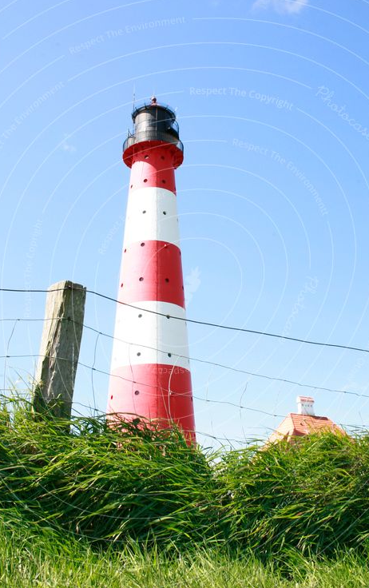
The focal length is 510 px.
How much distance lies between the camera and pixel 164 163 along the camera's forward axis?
16331 mm

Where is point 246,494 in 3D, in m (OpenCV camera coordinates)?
(0.64, 2.08, 5.21)

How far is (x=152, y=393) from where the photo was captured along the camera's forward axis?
1242 centimetres

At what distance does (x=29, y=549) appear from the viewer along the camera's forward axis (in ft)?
13.8

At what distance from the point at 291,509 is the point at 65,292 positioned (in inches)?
139

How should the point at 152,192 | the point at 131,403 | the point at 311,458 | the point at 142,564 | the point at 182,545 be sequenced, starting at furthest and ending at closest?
the point at 152,192 → the point at 131,403 → the point at 311,458 → the point at 182,545 → the point at 142,564

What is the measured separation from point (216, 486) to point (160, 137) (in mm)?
13634

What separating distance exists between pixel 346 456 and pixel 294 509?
3.28ft

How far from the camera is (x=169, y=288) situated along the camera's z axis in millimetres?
13762

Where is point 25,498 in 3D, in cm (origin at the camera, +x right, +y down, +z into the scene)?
(-151, 194, 479)

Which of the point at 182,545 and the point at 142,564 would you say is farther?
the point at 182,545

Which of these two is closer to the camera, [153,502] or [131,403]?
[153,502]

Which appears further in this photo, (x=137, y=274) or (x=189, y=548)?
(x=137, y=274)

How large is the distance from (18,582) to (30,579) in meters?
0.15

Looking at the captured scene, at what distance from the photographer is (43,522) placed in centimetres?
468

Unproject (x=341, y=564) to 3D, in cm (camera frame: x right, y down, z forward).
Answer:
(142, 244, 450)

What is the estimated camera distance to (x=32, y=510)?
469 centimetres

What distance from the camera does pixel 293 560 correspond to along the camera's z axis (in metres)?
4.85

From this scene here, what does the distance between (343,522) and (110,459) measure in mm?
2516

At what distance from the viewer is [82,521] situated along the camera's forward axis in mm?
4795

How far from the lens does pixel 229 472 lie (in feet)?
17.7

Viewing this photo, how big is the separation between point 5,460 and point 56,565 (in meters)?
1.27

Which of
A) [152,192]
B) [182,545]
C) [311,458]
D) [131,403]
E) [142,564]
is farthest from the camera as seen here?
[152,192]
